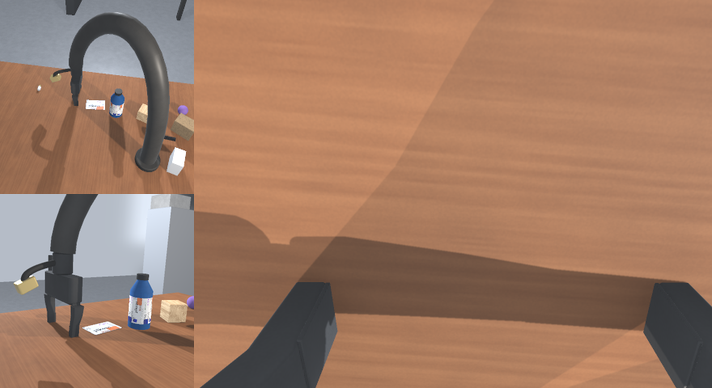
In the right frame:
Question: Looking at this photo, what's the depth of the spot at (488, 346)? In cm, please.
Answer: Approx. 13.4 centimetres.

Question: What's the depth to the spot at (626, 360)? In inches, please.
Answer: Approx. 5.3 inches.

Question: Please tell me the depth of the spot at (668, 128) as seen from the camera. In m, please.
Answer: Approx. 0.104 metres.

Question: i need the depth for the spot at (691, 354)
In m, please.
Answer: Approx. 0.103 metres.

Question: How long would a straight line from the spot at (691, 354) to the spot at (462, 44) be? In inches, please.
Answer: Approx. 3.8 inches.

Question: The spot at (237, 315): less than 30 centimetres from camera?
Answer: Yes.

